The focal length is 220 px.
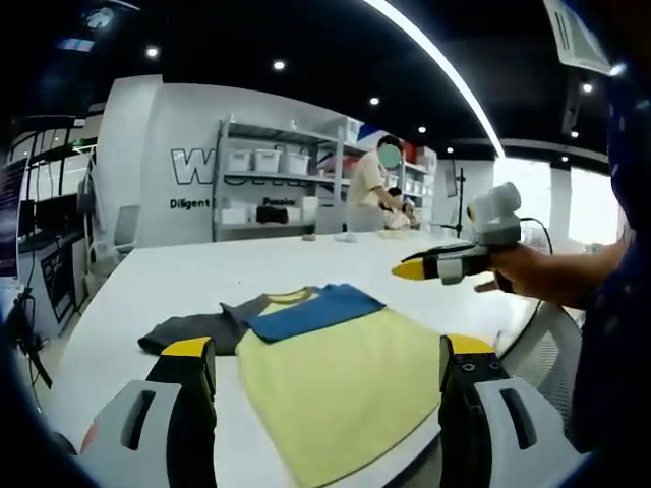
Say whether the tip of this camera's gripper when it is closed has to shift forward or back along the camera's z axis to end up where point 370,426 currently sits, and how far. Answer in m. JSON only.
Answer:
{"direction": "forward", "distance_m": 0.060}

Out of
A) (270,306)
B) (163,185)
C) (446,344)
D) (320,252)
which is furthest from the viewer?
(163,185)

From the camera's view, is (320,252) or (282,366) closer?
(282,366)

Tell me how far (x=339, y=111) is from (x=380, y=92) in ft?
2.690

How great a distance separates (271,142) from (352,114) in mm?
1728

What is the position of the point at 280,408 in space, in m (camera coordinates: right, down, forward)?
(-0.062, 0.206, 0.207)

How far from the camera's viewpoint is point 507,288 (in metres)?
0.220

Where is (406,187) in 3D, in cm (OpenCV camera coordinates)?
(151.4, -110.9, 399.6)

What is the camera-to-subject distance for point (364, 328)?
40.7 cm

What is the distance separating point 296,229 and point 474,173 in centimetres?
481.4

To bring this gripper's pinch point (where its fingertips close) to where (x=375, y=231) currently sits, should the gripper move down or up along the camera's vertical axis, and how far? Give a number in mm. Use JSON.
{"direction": "up", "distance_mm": 158}

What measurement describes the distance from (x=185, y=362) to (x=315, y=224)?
2572 millimetres

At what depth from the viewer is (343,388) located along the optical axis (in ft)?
0.821

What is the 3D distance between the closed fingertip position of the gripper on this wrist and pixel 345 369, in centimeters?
22.0

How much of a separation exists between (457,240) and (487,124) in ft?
8.702

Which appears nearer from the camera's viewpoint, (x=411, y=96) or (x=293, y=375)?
(x=293, y=375)

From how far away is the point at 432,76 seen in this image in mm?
2223

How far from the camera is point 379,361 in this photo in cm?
30.8

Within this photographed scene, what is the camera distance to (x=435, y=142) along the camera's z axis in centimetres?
479.0

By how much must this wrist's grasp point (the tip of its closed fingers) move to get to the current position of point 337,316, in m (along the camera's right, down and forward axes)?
(0.018, 0.105, 0.320)

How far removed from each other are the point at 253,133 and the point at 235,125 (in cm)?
38.8

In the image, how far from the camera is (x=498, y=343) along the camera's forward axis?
1.024 feet

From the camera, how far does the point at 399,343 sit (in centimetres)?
35.7

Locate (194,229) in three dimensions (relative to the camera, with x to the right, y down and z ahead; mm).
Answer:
(-1672, -179, 2304)

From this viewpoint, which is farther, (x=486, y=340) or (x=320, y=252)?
(x=320, y=252)

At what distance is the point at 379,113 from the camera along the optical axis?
369.9cm

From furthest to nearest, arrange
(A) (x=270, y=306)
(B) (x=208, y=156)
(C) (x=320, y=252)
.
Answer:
(B) (x=208, y=156) > (C) (x=320, y=252) > (A) (x=270, y=306)
